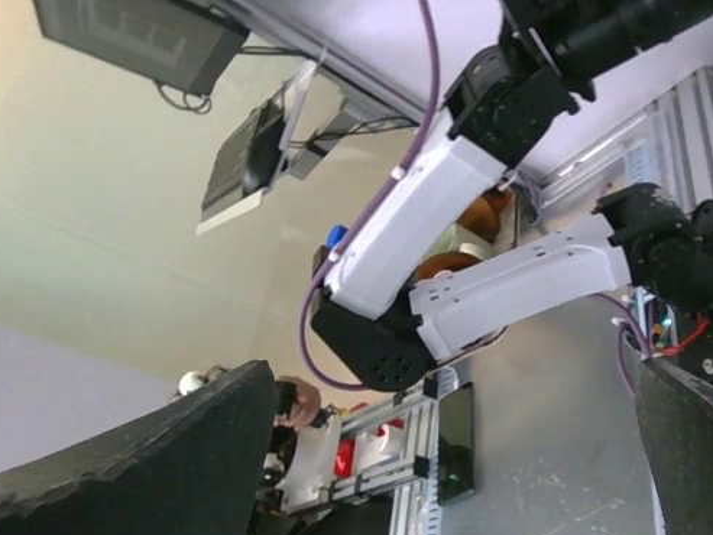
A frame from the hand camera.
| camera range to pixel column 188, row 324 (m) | 1.6 |
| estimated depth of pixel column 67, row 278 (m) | 1.5 |
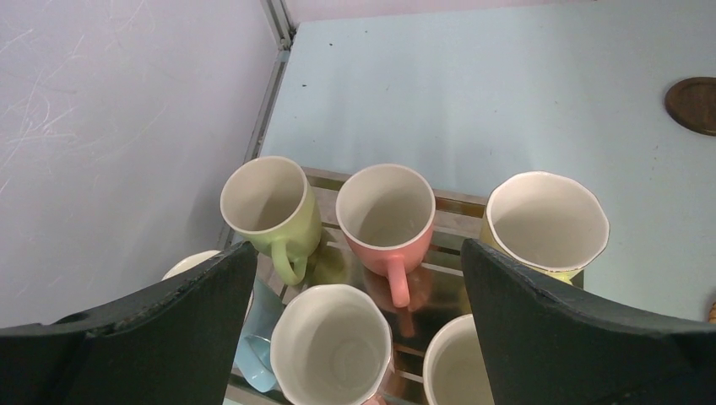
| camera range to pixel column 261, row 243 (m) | 0.3 |
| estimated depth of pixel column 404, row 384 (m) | 0.3 |
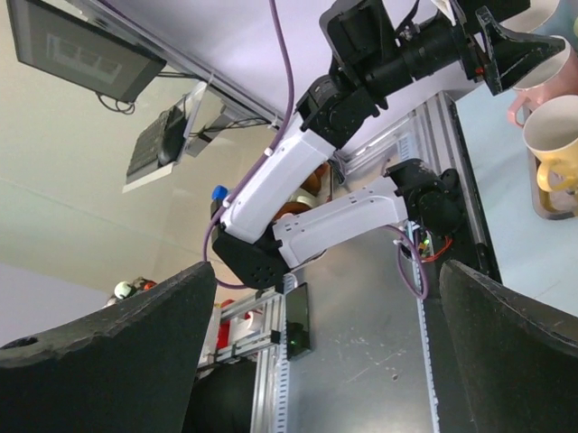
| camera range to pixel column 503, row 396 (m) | 0.1 |
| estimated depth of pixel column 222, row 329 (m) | 1.1 |
